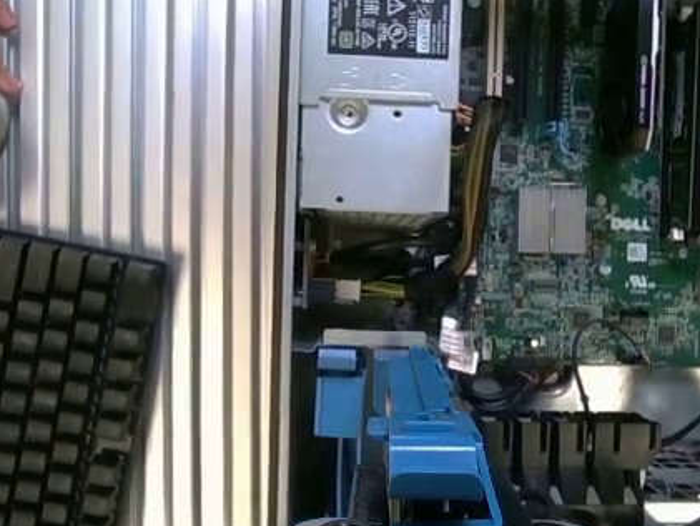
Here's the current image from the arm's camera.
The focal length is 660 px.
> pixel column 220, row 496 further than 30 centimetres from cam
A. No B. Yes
B.
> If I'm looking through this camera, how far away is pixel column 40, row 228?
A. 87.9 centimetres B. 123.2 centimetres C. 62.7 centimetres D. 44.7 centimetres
D.
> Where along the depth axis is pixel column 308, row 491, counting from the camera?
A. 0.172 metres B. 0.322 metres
B.
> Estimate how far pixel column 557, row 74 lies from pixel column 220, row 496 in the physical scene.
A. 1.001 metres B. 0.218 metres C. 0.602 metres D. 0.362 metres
D.
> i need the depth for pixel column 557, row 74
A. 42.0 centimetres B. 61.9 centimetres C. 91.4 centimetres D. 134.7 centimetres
A.
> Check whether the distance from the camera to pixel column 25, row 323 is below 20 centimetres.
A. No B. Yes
A.
